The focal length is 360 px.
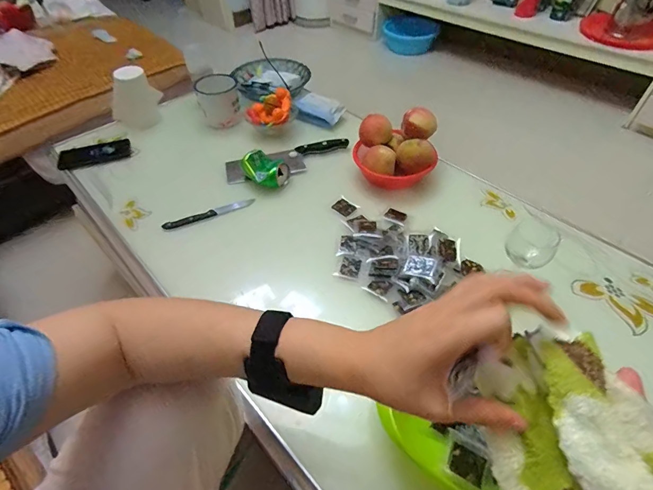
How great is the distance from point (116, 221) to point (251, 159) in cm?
31.3

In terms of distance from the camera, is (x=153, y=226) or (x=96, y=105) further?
(x=96, y=105)

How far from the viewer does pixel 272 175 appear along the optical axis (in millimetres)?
782

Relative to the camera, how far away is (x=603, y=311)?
23.71 inches

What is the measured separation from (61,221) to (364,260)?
1.112 metres

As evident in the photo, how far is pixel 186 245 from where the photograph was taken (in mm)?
757

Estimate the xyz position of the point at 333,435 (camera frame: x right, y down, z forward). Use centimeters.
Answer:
(1.3, 36.3, 68.4)

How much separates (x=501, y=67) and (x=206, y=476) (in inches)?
103.09

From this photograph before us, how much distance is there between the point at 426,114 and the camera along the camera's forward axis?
0.760 meters

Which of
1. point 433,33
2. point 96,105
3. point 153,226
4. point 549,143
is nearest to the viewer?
point 153,226

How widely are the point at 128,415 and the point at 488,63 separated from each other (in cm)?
268.3

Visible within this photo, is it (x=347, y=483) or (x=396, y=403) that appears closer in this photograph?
(x=396, y=403)

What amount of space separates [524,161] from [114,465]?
8.617ft

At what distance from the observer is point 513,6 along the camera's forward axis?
203.1cm

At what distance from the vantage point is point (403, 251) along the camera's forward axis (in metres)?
0.659

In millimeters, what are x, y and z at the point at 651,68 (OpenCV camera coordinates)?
(1499, -814, 1660)

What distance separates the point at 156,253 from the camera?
0.749 meters

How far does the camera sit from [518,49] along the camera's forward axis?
6.973ft

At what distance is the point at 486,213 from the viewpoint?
0.769 meters

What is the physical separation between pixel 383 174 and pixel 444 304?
53.5 cm

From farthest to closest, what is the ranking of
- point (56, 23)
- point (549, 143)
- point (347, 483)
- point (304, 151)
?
point (549, 143)
point (56, 23)
point (304, 151)
point (347, 483)

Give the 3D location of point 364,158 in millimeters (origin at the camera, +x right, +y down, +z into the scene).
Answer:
(84, -188, 781)

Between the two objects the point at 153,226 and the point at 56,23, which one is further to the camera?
the point at 56,23
